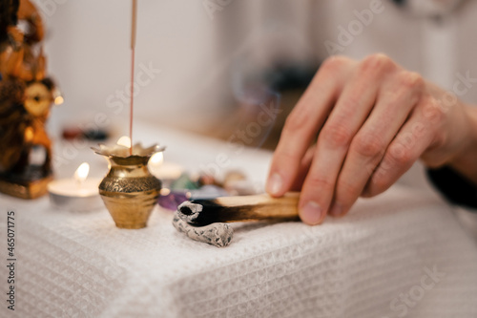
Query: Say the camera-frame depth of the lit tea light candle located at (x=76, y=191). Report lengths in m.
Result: 0.452 metres
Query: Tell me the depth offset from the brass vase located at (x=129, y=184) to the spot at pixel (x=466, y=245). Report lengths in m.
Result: 0.112 metres
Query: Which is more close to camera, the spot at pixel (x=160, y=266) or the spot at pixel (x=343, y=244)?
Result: the spot at pixel (x=160, y=266)
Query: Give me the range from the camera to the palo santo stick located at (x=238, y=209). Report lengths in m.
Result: 0.416 metres
